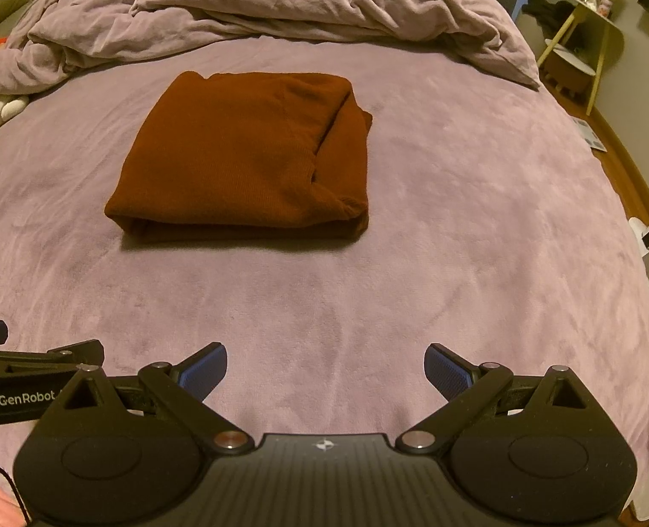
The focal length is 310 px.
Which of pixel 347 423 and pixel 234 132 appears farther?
pixel 234 132

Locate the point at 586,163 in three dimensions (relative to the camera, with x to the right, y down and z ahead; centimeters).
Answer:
(40.0, -15.6, 34.3)

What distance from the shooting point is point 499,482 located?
0.04m

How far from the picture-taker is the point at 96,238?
274mm

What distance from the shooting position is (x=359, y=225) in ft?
0.88

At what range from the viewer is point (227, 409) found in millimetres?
211

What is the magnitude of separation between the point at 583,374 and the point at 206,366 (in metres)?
0.30

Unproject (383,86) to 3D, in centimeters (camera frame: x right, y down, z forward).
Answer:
(8.4, -25.2, 39.5)

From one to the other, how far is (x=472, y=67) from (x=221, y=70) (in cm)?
43.1

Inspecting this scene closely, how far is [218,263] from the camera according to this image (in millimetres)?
265

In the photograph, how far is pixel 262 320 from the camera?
0.24 m

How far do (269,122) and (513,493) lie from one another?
1.094 ft

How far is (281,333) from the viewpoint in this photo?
0.788ft

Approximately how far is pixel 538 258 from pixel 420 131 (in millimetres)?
201

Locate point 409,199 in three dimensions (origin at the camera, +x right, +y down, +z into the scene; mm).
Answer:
(83, -63, 300)

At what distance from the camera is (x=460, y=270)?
0.26m

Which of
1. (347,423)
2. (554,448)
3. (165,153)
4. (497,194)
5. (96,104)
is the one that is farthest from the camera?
(96,104)

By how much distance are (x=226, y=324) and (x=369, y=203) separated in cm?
16.9

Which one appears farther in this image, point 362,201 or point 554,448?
point 362,201

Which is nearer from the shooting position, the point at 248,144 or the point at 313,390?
the point at 313,390

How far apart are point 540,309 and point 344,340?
177mm

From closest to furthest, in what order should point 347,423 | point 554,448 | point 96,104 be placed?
point 554,448 < point 347,423 < point 96,104

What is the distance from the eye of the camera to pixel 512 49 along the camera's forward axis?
393 mm
